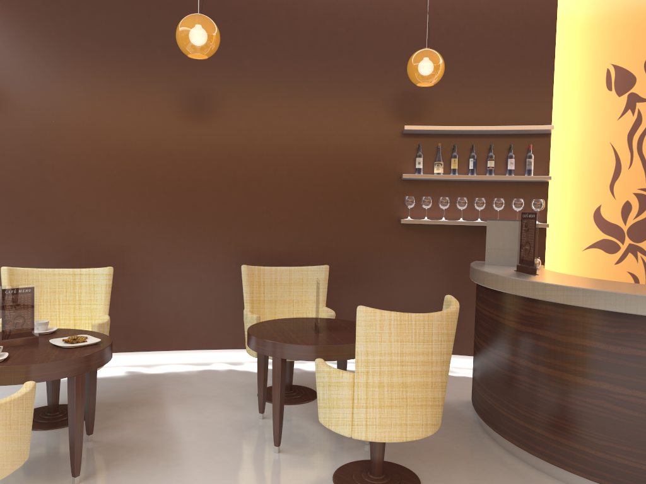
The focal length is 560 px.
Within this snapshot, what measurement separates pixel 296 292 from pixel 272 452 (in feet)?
5.24

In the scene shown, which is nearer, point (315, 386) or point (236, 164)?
point (315, 386)

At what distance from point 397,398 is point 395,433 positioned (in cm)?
18

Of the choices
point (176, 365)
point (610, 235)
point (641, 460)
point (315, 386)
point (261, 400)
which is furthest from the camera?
point (610, 235)

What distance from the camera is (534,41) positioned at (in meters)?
5.16

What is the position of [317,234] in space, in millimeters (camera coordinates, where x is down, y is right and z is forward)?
(-71, -59, 5468)

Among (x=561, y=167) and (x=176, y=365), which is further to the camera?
(x=561, y=167)

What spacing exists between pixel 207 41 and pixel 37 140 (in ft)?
6.90

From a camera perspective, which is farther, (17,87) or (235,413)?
(17,87)

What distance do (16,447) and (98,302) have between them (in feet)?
6.06

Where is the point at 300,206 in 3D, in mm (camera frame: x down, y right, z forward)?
(-347, -218, 5442)

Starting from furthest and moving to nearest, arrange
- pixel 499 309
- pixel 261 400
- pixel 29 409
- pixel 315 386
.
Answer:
pixel 315 386
pixel 261 400
pixel 499 309
pixel 29 409

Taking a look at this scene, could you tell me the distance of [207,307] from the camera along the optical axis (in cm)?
536

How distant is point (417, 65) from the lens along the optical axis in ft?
14.3

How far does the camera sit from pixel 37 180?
490 cm

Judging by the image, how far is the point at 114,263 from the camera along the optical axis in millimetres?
5129

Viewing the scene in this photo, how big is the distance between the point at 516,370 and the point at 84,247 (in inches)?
149

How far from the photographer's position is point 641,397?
2.75 m

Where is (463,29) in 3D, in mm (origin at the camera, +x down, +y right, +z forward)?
(-2012, 1330, 5301)

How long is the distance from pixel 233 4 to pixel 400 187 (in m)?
2.33

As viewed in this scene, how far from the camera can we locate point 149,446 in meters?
3.40

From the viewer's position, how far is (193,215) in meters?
5.29

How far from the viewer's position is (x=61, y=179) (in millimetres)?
4958
